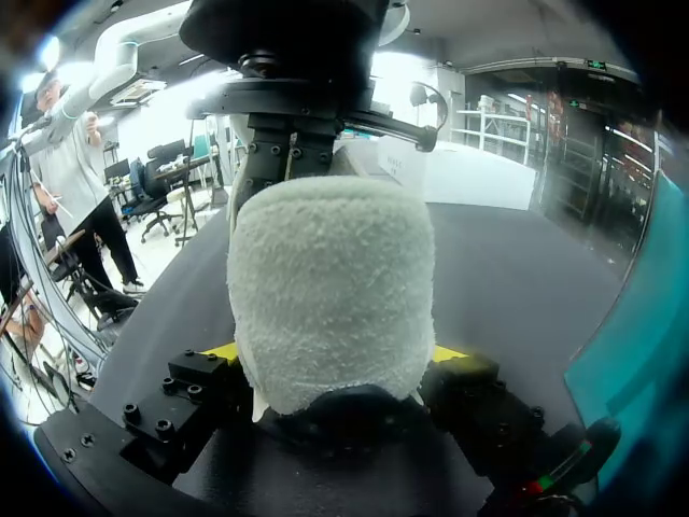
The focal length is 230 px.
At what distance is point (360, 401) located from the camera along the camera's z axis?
57 mm

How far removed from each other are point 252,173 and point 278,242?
0.08m

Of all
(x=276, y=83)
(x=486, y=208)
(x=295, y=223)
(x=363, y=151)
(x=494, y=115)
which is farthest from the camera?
(x=494, y=115)

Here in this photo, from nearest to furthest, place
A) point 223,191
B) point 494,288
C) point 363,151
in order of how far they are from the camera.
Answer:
point 494,288, point 363,151, point 223,191

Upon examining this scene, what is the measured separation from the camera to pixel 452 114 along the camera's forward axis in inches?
143.61

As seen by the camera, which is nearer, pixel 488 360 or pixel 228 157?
pixel 488 360

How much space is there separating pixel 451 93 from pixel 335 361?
5494mm

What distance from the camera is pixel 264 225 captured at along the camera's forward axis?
5.2cm

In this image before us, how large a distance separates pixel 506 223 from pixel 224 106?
0.41 m

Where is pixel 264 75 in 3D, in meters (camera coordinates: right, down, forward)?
(-0.038, -0.096, 0.084)

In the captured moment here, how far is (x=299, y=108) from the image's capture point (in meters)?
0.10

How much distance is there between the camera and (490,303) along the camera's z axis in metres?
0.16

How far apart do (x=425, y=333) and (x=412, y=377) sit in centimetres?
1.6

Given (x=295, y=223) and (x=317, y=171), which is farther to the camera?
(x=317, y=171)

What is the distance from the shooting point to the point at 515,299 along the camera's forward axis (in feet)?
0.53

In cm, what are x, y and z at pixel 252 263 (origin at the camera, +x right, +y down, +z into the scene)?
(-2.2, 0.0, 5.6)

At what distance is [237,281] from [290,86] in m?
0.10

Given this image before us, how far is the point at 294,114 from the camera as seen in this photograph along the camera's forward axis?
0.10 meters

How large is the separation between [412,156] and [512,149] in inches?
155.13

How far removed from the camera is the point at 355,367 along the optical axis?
58mm

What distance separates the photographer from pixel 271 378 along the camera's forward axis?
6.1 cm

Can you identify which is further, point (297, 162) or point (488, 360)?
point (297, 162)

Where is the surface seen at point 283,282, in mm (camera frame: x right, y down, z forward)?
(-13, 5, 55)
